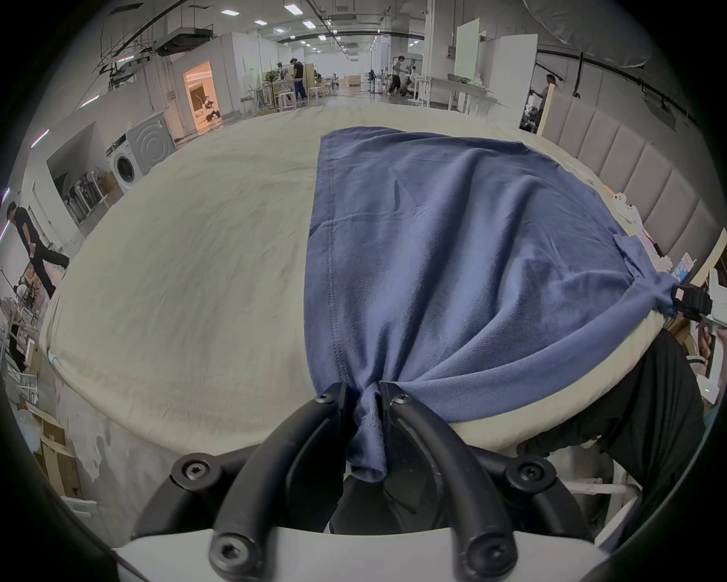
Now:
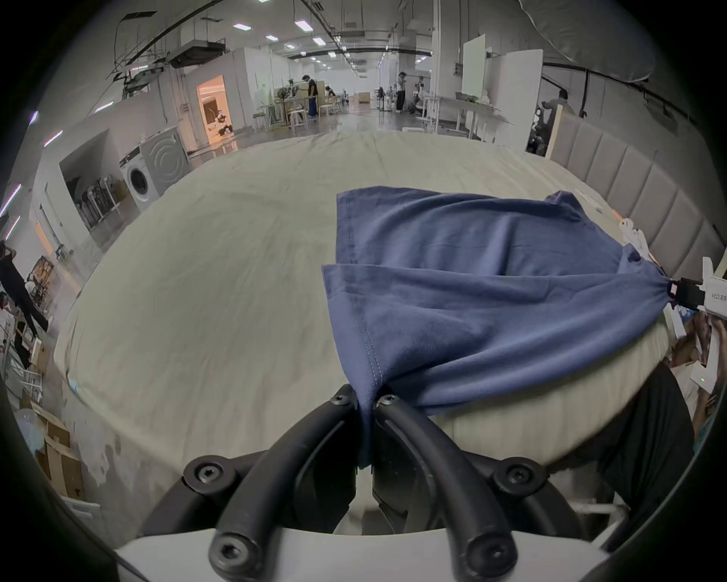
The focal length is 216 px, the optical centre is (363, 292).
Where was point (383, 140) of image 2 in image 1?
[369, 109]
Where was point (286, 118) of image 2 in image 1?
[274, 101]
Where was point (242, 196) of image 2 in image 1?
[222, 158]
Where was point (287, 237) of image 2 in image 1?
[261, 181]
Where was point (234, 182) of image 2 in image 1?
[217, 149]
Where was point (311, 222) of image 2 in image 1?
[287, 168]
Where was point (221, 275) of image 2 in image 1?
[192, 220]
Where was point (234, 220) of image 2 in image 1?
[213, 176]
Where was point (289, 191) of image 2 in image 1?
[269, 148]
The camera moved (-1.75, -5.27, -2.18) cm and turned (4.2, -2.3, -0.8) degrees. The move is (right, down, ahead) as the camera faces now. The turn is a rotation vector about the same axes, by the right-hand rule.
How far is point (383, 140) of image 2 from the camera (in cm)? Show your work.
Same point in image 1: (369, 109)
Lens distortion: too large to triangulate
Depth by eye ≈ 63.5 cm
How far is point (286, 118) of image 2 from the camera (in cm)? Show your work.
Same point in image 1: (274, 101)
Lens distortion: too large to triangulate
Depth by eye ≈ 397.6 cm
